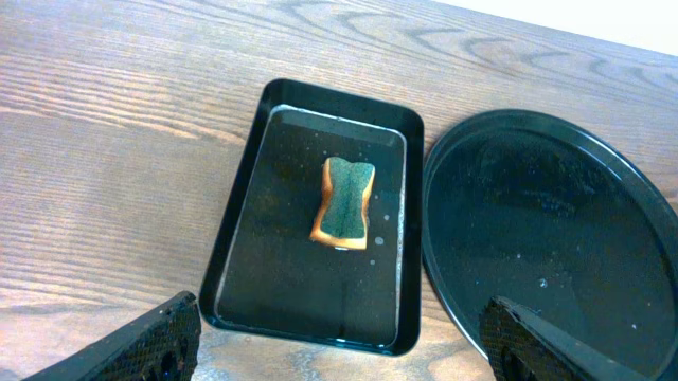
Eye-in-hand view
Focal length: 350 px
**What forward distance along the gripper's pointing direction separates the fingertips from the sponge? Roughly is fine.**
8 inches

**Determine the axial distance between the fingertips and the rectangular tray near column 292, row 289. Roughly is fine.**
7 inches

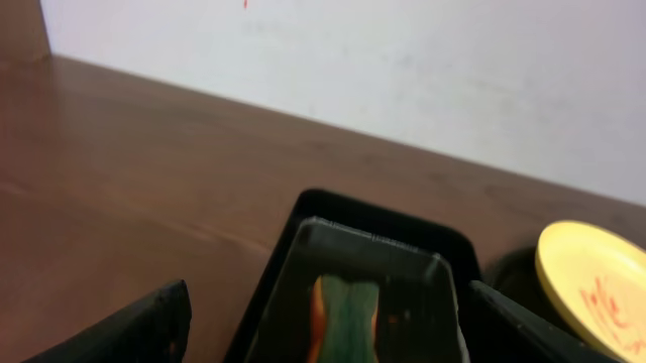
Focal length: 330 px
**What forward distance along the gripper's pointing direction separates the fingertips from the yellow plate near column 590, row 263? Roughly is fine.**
9 inches

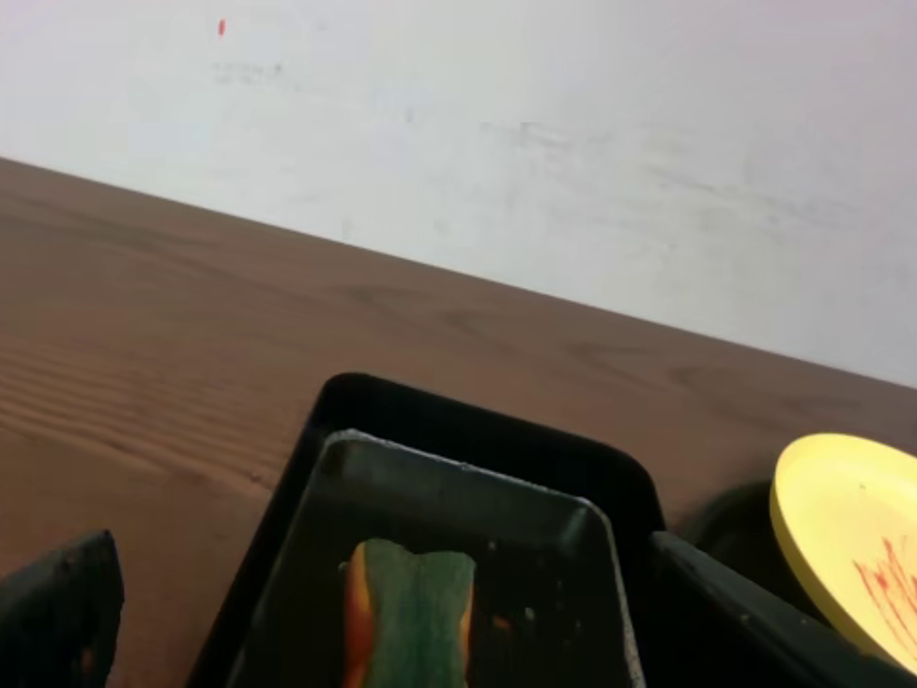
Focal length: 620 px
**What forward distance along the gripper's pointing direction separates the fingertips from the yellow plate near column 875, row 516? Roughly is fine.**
9 inches

